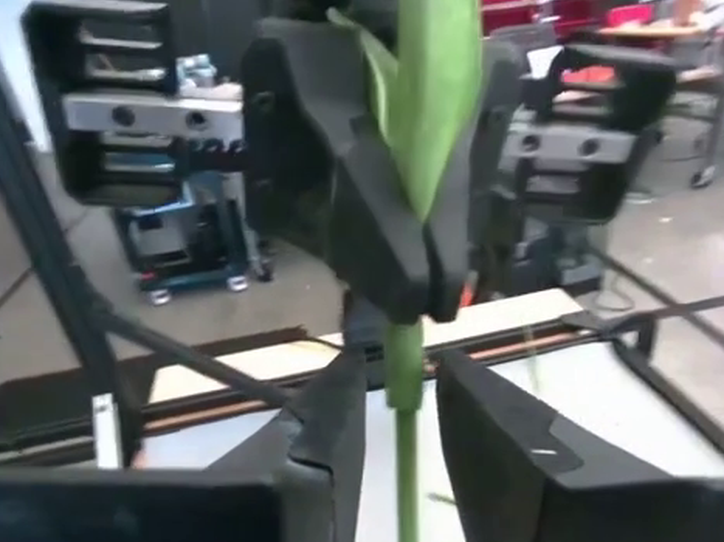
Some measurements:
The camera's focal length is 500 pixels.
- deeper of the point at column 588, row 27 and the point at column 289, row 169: the point at column 588, row 27
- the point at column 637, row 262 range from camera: 8.7 ft
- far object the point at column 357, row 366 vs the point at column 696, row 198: the point at column 696, row 198
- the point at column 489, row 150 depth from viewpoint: 0.4 ft
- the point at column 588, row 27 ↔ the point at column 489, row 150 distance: 15.6 ft
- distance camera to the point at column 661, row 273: 8.3 ft
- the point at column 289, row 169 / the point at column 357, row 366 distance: 0.2 ft
